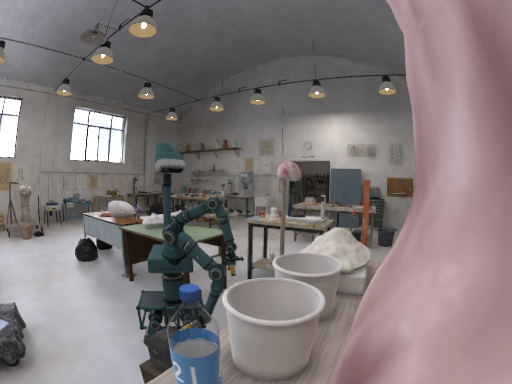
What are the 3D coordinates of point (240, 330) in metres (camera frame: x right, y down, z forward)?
(-0.035, 0.317, 0.491)

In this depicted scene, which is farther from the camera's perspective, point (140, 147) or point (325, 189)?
point (325, 189)

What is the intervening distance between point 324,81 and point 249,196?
509.1 centimetres

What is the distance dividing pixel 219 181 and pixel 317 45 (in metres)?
6.695

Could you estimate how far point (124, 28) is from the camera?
532.2 centimetres

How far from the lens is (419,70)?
0.094m

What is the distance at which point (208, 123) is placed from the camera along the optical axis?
10468mm

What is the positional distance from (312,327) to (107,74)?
30.515 feet

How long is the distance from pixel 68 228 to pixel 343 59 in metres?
10.654

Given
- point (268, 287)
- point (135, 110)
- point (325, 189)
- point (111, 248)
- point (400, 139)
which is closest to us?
point (268, 287)

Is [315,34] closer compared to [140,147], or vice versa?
[315,34]

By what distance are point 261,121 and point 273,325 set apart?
9.291 meters

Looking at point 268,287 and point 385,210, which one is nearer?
point 268,287

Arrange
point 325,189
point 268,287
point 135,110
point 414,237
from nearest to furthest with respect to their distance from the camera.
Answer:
1. point 414,237
2. point 268,287
3. point 135,110
4. point 325,189

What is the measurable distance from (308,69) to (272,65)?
157.2cm

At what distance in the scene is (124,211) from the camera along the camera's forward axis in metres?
3.339

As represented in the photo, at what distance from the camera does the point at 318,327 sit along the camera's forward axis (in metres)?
0.722

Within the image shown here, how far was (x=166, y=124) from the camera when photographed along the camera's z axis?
413.82 inches

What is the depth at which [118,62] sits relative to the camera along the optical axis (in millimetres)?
6502

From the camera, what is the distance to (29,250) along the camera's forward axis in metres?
3.178

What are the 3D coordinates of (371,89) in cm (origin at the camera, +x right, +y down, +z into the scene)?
(399.3, -354.4, 719.6)

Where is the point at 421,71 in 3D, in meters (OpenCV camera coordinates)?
(0.084, -0.061, 0.092)

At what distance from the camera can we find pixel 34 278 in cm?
223.0
